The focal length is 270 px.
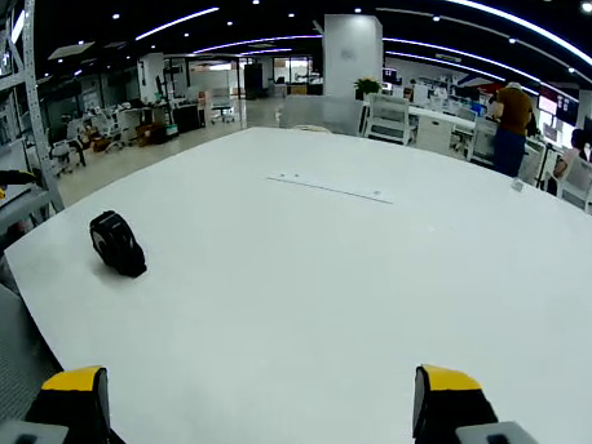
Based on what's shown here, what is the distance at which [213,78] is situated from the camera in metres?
5.38

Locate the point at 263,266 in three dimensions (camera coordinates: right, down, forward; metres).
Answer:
(-0.046, 0.062, 0.376)

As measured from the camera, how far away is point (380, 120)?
9.230 ft

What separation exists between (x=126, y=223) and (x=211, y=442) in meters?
0.31

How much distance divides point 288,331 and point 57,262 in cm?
43.6

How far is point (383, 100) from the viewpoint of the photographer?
107.62 inches

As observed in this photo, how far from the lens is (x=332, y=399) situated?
21.1 cm

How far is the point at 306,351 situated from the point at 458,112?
533.1 cm

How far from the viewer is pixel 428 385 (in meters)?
0.08

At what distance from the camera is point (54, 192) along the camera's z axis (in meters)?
0.81

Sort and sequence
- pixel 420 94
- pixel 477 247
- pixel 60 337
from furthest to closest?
pixel 420 94
pixel 477 247
pixel 60 337

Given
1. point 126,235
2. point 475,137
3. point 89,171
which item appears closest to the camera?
point 126,235

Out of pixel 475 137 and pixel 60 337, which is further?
pixel 475 137

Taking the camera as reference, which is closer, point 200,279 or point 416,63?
point 200,279

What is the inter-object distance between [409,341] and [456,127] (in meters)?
3.14

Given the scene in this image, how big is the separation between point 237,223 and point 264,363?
0.28 meters

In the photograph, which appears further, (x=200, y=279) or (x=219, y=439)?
(x=200, y=279)

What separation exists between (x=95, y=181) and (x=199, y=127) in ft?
8.82

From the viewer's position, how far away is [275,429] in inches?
7.21

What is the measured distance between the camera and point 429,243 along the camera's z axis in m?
0.44

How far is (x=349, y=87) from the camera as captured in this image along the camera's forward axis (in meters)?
5.05

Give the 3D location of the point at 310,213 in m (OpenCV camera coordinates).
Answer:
(0.028, -0.016, 0.514)

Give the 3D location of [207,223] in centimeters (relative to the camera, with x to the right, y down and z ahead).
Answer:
(-15.9, 0.2, 47.5)
